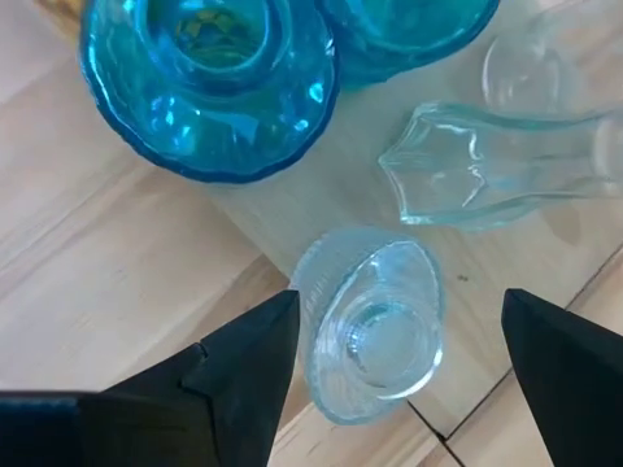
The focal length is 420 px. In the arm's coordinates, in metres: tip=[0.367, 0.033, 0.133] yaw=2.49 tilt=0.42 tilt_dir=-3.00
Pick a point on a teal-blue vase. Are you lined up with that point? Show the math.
Teal-blue vase: at (212, 70)
Where the gripper would land: (367, 288)
Offset right in the picture ≈ -0.047 m
Offset up in the picture ≈ 0.056 m
Picture right, in the arm's axes = (cos(yaw), sin(yaw)) = (cos(2.49), sin(2.49)) = (-0.795, 0.606)
Picture up, in the arm's axes = (-sin(yaw), cos(yaw)) = (-0.606, -0.795)
Move = offset right · picture right + offset up · picture up = -0.047 · (-0.795, 0.606) + 0.056 · (-0.606, -0.795) = (0.003, -0.073) m
Goal = tip + move = (0.367, 0.033) + (0.003, -0.073) = (0.370, -0.040) m
Length of the move = √(0.003² + (-0.073)²) = 0.073 m
Lined up (within 0.02 m)? 0.073 ≥ 0.02, so no
